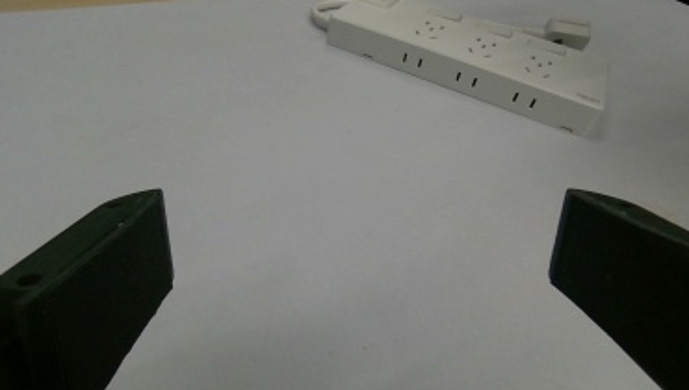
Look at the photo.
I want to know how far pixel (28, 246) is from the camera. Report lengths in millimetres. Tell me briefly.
174 millimeters, roughly.
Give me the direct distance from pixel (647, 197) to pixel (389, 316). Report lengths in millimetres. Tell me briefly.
Somewhere around 194 millimeters.
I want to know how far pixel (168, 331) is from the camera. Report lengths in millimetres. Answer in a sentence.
That's 157 millimeters.
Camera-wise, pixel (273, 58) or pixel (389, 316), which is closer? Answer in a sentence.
Pixel (389, 316) is closer to the camera.
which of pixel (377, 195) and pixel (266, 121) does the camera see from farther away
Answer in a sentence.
That's pixel (266, 121).
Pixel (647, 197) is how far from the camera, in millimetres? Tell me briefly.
254 millimeters, roughly.
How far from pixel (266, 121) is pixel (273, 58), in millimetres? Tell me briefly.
Somewhere around 83 millimeters.
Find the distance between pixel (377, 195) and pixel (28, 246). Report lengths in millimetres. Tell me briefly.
roughly 168 millimeters
